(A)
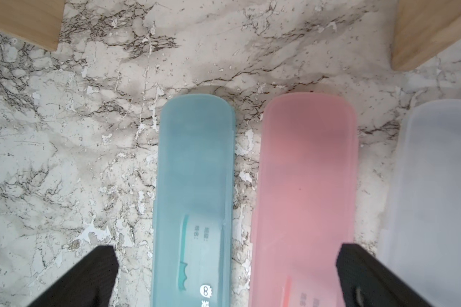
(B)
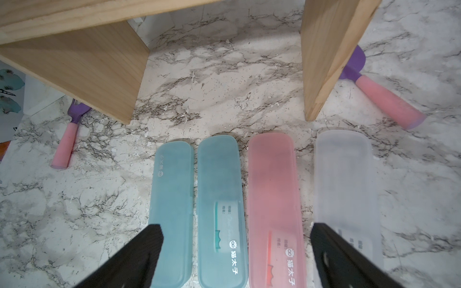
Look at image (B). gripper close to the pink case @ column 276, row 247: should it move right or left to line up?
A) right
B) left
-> A
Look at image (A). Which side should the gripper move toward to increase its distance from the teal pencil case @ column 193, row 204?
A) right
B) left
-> A
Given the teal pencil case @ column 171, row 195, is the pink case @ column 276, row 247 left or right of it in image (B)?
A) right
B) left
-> A
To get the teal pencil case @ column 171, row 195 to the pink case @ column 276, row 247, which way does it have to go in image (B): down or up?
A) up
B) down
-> B
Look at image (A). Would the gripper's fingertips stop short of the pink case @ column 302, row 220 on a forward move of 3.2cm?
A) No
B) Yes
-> B
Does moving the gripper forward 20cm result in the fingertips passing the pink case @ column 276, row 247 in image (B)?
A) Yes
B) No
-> A
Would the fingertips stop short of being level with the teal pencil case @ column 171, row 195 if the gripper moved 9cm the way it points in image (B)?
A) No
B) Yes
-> B
